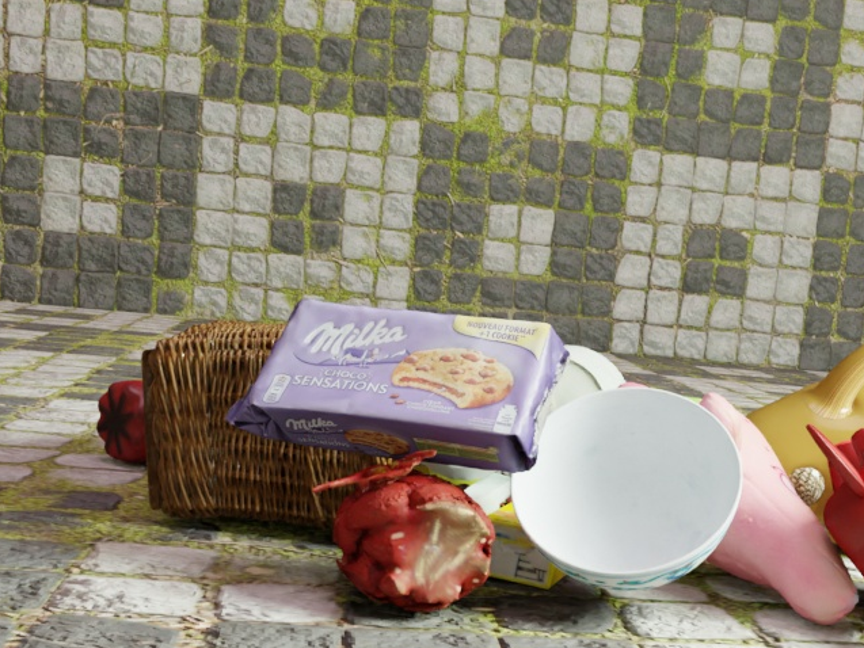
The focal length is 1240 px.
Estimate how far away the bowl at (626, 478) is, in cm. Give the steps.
Edges: (512, 489), (741, 489)
True size ≈ 14.7 cm
Size in pixels = 741 − 512 = 229 px
Distance = focal length × true size / size in pixels = 1240 × 14.7 / 229 = 79.6 cm
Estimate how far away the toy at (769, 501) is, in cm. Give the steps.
Edges: (700, 400), (845, 616)
True size ≈ 18.2 cm
Size in pixels = √((845 − 700)² + (616 − 400)²) = 260 px
Distance = focal length × true size / size in pixels = 1240 × 18.2 / 260 = 86.8 cm
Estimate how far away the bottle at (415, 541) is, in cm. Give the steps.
Edges: (340, 569), (488, 517)
True size ≈ 9.6 cm
Size in pixels = √((488 − 340)² + (569 − 517)²) = 157 px
Distance = focal length × true size / size in pixels = 1240 × 9.6 / 157 = 75.8 cm
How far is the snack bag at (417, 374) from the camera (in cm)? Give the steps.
Edges: (263, 365), (545, 400)
True size ≈ 18.1 cm
Size in pixels = √((545 − 263)² + (400 − 365)²) = 284 px
Distance = focal length × true size / size in pixels = 1240 × 18.1 / 284 = 79.0 cm
